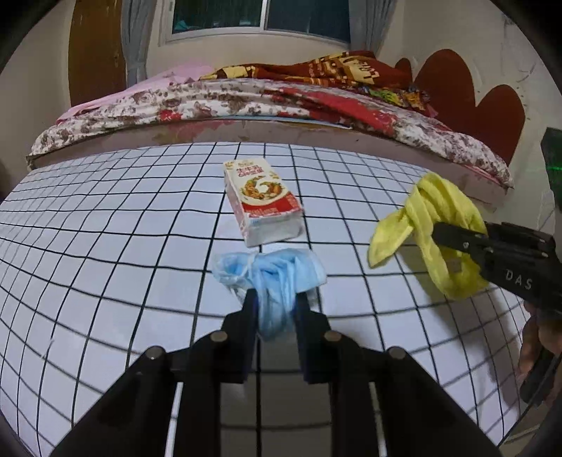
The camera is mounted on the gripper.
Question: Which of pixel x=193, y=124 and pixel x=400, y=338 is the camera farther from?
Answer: pixel x=193, y=124

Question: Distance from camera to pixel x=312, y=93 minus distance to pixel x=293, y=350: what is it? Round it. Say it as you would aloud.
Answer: ten inches

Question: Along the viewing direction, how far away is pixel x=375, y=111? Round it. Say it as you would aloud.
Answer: seventeen inches

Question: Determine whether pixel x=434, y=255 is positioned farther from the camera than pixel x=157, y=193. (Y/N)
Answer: N

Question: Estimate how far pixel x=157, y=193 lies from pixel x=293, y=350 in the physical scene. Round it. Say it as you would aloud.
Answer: nine inches

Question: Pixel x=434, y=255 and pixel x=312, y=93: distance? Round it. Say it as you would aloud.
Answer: sixteen inches

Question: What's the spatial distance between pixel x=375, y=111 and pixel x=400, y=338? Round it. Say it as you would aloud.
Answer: twenty inches

